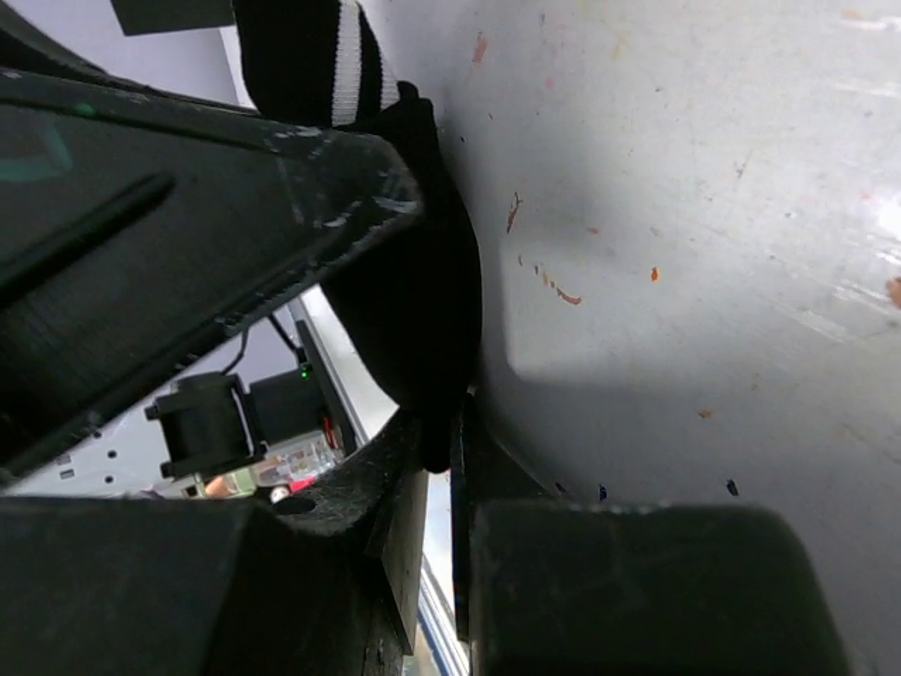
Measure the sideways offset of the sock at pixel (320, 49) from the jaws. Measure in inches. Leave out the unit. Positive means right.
-0.7
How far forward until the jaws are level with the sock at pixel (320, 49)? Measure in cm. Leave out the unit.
1.5
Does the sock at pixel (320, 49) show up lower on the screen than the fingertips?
no
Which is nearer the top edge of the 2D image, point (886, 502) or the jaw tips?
the jaw tips
